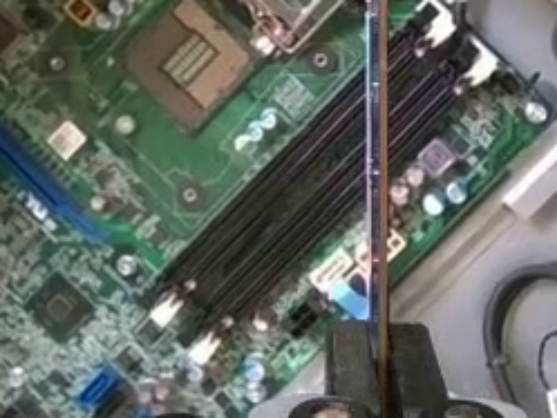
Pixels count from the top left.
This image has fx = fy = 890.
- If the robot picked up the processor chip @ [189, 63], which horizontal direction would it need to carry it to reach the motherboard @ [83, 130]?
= left
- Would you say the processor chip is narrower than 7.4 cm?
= Yes
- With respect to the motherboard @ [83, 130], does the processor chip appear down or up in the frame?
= up
